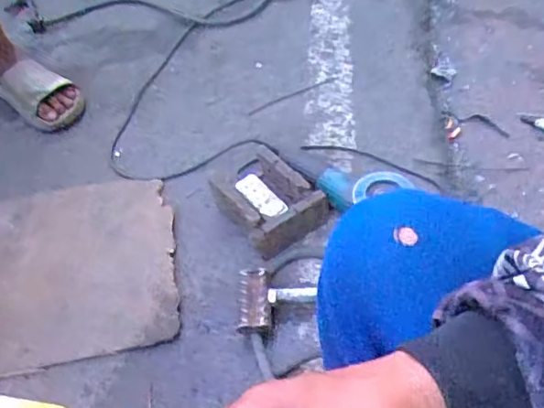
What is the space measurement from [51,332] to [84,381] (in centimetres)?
10.0

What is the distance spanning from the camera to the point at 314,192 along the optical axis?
34.54 inches

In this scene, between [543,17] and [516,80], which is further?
[543,17]

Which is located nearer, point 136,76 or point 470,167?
point 470,167

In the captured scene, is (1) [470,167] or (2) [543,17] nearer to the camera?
(1) [470,167]

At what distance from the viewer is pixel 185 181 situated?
3.239 ft

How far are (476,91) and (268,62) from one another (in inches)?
16.95

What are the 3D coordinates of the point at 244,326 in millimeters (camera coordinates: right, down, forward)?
(-38, 173, 788)

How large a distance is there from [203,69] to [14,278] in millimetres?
542

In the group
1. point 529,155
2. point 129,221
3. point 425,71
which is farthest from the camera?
point 425,71

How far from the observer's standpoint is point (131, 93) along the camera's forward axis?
1151 millimetres

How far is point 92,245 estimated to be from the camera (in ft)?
3.028

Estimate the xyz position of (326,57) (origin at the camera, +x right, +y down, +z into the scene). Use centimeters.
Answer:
(11.3, -30.5, 115.3)

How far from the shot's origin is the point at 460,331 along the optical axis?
11.04 inches

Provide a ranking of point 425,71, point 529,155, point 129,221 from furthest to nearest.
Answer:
point 425,71, point 529,155, point 129,221

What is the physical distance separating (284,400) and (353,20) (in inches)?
41.77

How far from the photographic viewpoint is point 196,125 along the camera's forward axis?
1075 millimetres

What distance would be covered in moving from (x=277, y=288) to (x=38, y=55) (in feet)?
2.366

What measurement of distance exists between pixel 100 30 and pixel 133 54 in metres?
0.098

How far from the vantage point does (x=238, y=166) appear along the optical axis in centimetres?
98.9

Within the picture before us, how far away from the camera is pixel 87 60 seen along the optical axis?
3.822ft

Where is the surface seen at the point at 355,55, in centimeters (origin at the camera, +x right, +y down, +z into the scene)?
(17.2, -30.5, 113.8)

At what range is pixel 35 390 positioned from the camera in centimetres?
77.3
